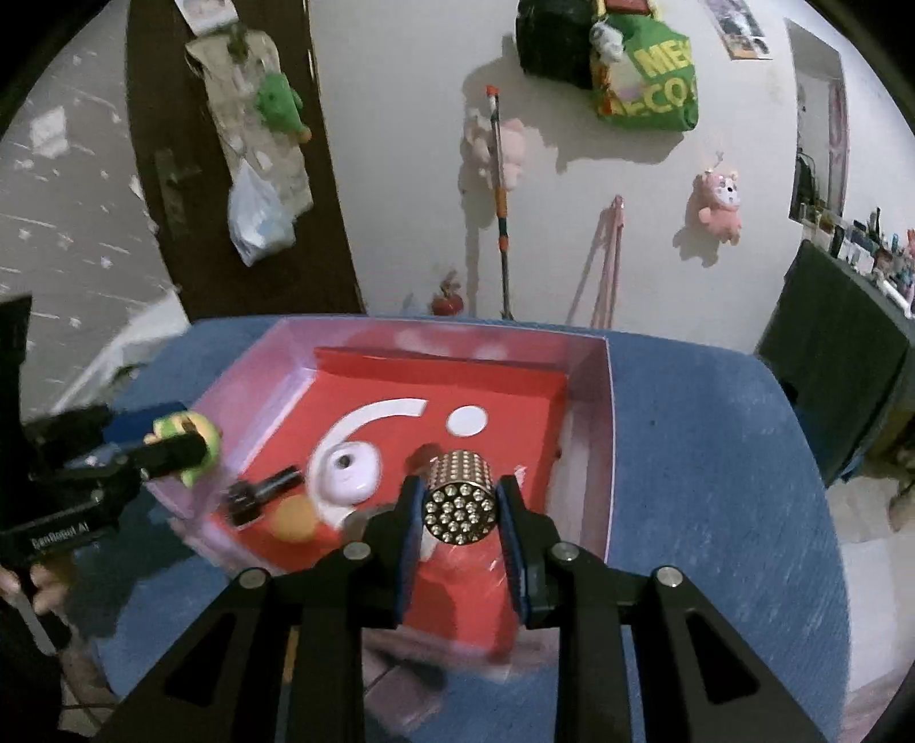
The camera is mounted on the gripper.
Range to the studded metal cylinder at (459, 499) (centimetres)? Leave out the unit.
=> 10.8
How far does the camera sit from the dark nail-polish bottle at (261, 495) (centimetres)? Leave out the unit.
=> 23.2
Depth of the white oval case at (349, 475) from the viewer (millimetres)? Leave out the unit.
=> 232
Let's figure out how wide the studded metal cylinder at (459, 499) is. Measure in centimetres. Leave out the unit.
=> 2.2
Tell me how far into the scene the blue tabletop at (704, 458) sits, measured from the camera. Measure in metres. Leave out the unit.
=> 0.234
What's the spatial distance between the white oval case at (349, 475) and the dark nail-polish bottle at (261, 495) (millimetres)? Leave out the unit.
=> 79
